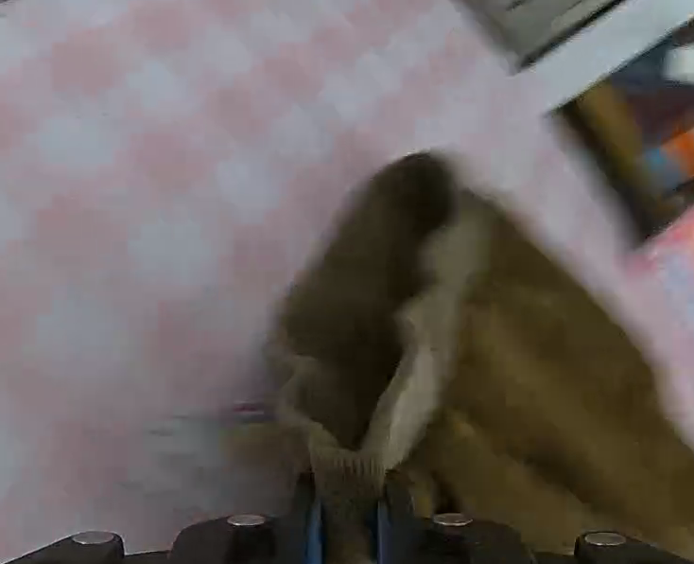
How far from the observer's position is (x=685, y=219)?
52.6 cm

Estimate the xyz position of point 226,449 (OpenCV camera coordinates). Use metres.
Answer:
(-0.039, 0.053, 0.220)

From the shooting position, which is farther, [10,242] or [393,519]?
[10,242]

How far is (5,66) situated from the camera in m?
0.220

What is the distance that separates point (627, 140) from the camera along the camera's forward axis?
0.568 meters

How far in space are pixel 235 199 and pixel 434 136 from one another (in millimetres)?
171

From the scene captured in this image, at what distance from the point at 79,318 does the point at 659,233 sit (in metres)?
0.472

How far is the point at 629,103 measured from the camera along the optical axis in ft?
1.969

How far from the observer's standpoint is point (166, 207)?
245 mm

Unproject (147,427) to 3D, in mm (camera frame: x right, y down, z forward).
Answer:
(-60, 43, 205)

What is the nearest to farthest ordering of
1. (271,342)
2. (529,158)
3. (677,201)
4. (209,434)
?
(209,434) → (271,342) → (529,158) → (677,201)

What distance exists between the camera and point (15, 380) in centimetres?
18.1

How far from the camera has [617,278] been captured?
51.1 centimetres

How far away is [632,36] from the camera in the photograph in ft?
1.627

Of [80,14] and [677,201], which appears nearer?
[80,14]

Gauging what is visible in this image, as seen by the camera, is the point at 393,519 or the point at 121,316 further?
the point at 121,316

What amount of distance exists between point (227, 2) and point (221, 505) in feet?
0.772

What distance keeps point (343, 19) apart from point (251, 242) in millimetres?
190

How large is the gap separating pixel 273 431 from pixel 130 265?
7.3 centimetres

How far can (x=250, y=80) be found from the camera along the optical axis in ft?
1.012

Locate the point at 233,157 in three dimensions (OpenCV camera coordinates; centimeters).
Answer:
(-4.6, -5.0, 28.0)

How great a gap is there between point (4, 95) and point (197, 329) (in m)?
0.105

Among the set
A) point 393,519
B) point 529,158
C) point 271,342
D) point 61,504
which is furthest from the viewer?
point 529,158
